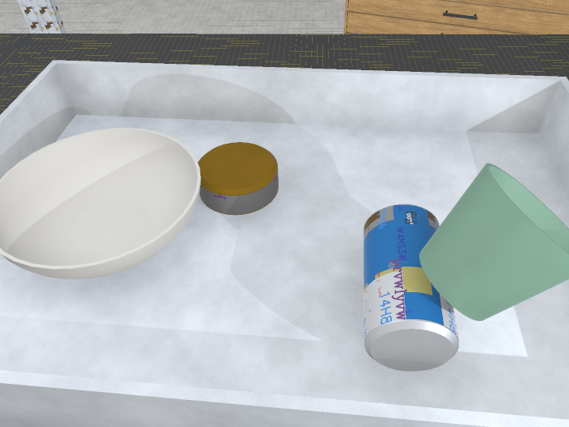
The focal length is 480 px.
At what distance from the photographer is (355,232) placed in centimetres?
46.9

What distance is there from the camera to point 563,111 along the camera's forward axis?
516 mm

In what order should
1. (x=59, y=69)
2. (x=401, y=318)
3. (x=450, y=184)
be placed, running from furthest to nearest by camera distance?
(x=59, y=69), (x=450, y=184), (x=401, y=318)

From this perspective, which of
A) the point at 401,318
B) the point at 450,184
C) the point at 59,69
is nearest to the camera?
the point at 401,318

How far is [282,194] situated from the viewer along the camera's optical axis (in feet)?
1.679

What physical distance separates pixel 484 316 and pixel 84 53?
712 mm

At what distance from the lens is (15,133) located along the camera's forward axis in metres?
0.518

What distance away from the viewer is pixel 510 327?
388 mm

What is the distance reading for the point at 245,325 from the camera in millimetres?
398

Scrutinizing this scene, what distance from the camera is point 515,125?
57.2cm

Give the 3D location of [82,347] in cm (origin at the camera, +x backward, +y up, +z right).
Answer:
(-38.8, -10.7, -16.1)

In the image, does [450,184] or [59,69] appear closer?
[450,184]

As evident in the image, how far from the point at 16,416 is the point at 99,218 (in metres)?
0.207

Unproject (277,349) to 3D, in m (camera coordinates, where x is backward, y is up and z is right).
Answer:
(-0.381, -0.108, -0.006)

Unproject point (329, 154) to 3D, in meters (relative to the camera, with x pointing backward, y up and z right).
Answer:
(-0.559, 0.069, 0.053)

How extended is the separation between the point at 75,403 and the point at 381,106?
17.42 inches

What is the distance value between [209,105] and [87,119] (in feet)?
0.536

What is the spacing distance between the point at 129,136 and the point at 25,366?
0.246 m

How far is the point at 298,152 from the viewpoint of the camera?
562 millimetres

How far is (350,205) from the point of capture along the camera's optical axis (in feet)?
1.628

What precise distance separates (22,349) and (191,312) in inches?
5.28

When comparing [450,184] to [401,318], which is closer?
[401,318]
